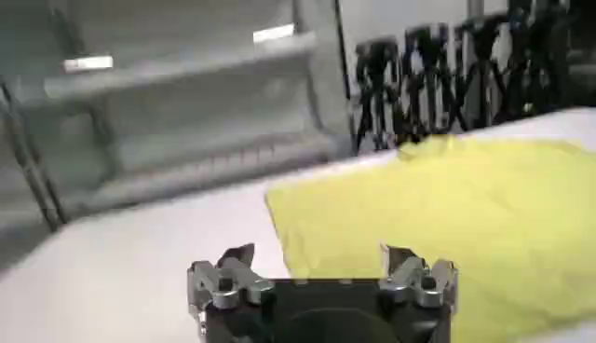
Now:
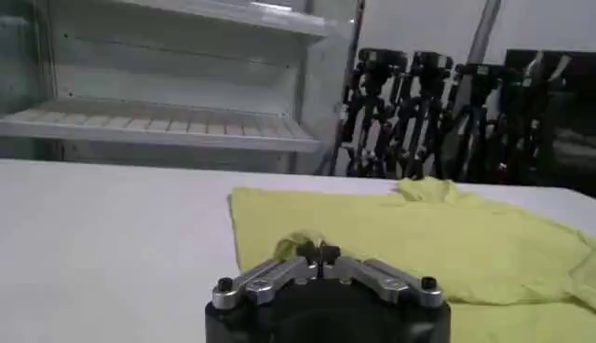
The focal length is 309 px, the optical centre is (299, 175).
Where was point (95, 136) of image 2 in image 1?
[161, 188]
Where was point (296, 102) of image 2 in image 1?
[313, 110]
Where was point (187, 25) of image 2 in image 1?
[205, 78]
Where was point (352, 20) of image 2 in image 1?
[334, 24]
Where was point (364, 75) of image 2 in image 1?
[366, 67]
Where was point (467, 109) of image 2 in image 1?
[477, 65]
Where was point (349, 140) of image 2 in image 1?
[370, 128]
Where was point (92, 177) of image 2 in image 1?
[170, 209]
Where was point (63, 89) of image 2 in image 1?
[128, 162]
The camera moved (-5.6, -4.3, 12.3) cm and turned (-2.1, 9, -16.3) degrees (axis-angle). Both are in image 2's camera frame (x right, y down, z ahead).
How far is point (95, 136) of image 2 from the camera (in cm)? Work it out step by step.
In image 1: (161, 188)
Lens distortion: small
Without the rotation = (161, 188) rotated by (2.1, -9, 16.3) degrees = (102, 127)
Shift in y = 127 − 136 = -9 px, too small to triangulate
Depth ≈ 85.1 cm
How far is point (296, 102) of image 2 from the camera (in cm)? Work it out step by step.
In image 1: (313, 110)
Lens distortion: small
Without the rotation = (313, 110) rotated by (2.1, -9, 16.3) degrees = (284, 98)
Shift in x = 284 − 296 = -12 px
Pixels from centre = 284 − 299 = -15 px
Depth = (focal length × move right − pixels from centre × move ahead) ÷ shift = (309 × (-5.6) − (-15) × 12.3) ÷ (-12) = (-1730.4 − (-184.5)) ÷ (-12) = -1545.9 ÷ (-12) = 128.8 cm
